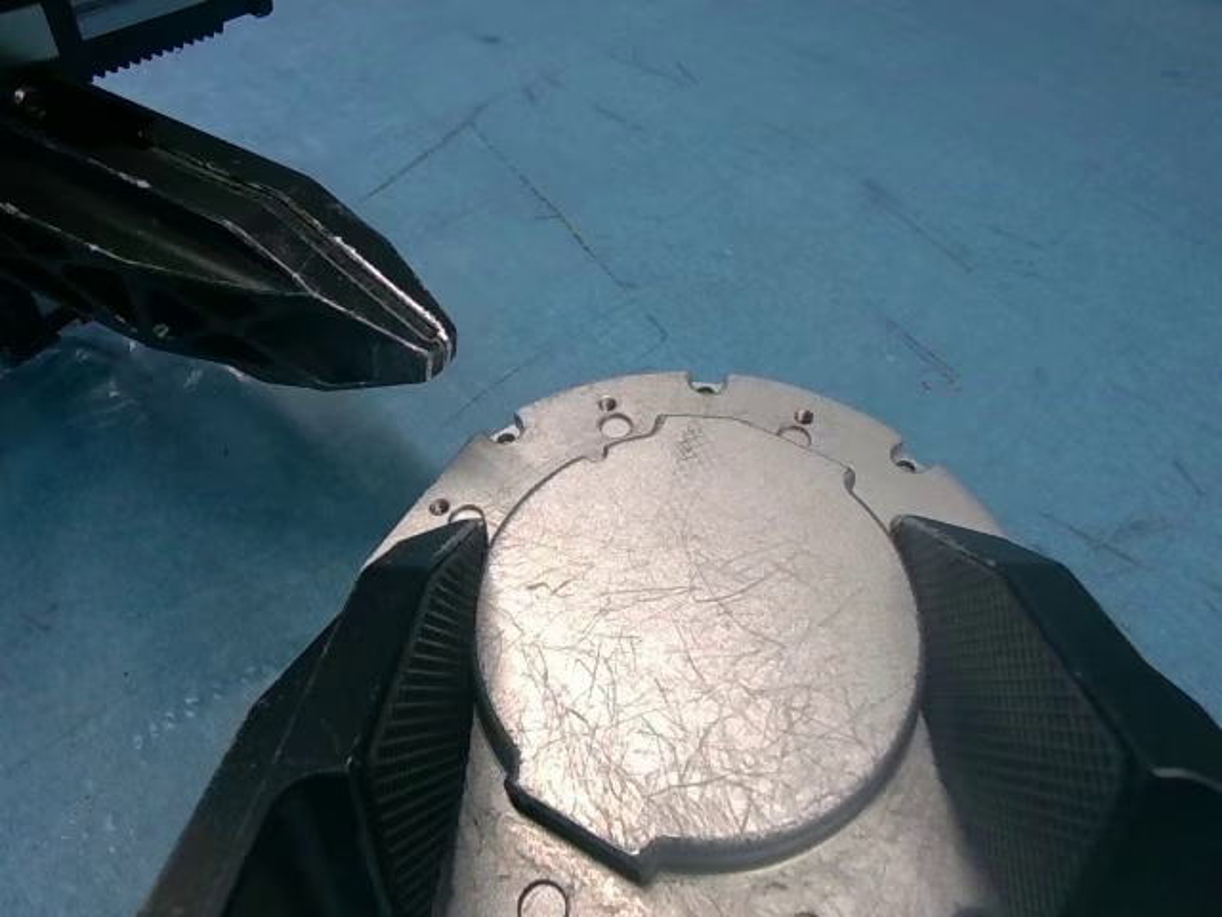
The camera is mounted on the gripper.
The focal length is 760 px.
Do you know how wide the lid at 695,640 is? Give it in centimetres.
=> I'd put it at 5.4 centimetres.
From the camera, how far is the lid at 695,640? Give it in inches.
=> The depth is 3.5 inches.
